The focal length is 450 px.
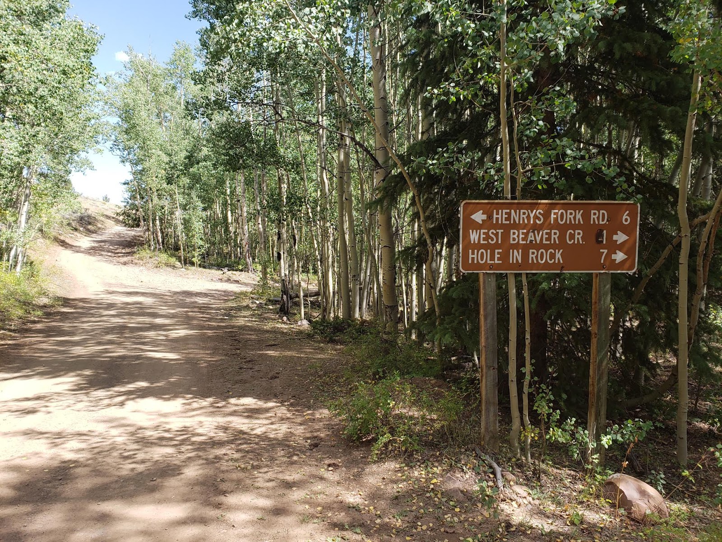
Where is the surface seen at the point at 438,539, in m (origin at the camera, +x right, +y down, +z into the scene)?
(0.58, 2.02, 3.40)

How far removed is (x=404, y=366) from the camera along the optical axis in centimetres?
741

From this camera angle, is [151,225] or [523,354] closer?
[523,354]

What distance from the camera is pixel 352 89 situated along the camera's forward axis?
19.9 feet

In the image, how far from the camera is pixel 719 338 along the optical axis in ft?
18.7

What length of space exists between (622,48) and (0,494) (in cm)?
730

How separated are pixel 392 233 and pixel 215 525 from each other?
6250 mm

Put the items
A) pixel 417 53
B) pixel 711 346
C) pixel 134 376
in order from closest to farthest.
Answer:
1. pixel 711 346
2. pixel 417 53
3. pixel 134 376

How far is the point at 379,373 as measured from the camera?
7.38 metres

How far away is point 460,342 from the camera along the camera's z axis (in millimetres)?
5234

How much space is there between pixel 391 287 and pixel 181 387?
13.9 feet

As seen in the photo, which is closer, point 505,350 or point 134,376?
point 505,350

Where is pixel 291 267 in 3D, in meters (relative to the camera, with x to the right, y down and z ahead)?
(-3.51, -0.17, 22.80)

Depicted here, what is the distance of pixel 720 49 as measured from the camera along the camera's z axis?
3602 mm

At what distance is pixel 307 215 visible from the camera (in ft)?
45.3

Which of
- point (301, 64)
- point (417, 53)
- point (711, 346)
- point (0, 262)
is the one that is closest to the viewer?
point (711, 346)

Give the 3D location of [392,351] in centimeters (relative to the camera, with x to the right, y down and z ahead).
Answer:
(55, 142, 797)

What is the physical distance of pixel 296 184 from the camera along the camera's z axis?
18.2 metres

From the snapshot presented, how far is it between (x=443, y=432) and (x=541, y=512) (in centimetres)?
138

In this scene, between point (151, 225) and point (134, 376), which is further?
point (151, 225)

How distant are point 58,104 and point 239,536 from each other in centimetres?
1433

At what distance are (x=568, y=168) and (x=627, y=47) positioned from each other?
1399mm

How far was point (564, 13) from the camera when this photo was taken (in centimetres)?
353
